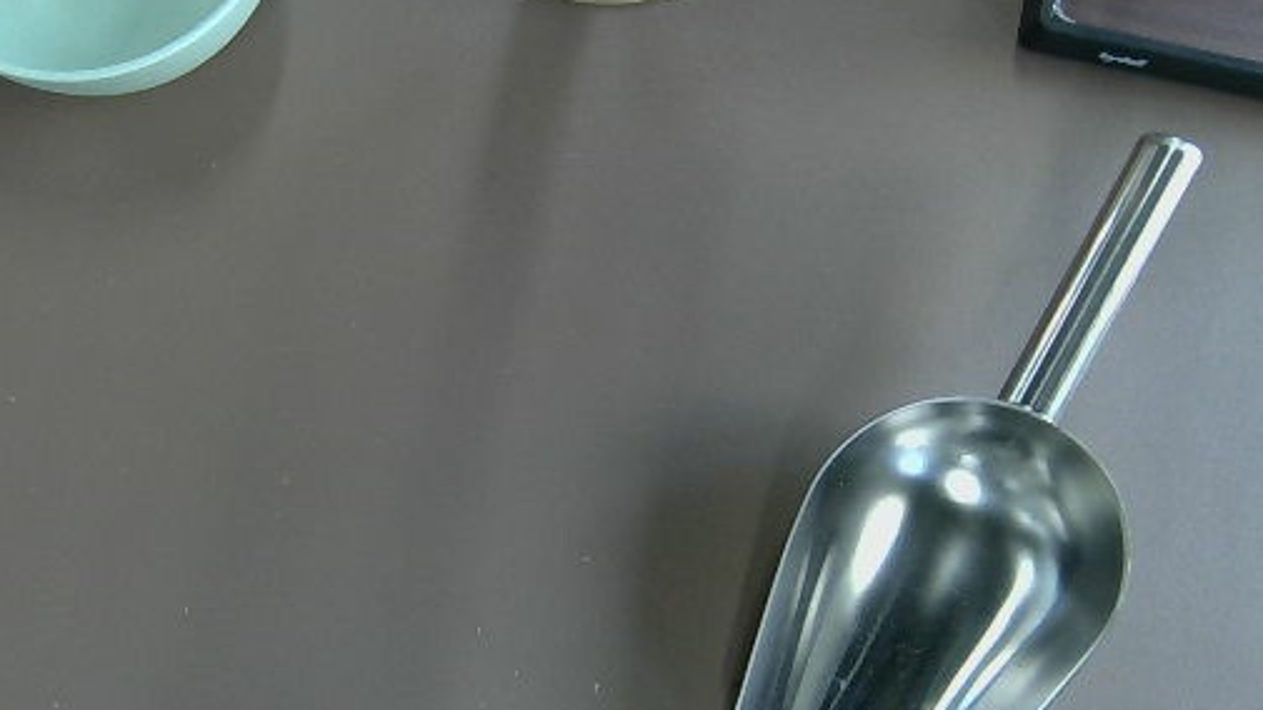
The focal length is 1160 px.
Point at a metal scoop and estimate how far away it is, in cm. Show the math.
Pixel: (951, 576)
Opposite edges: (901, 411), (1119, 590)
Apparent span = √((1119 - 901)² + (590 - 411)²) = 282 px
Actual span ≈ 8.4 cm
Distance = focal length · actual span / apparent span = 1160 · 8.4 / 282 = 34.6 cm
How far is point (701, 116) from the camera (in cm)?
41.1
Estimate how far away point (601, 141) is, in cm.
41.0
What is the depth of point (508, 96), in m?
0.413
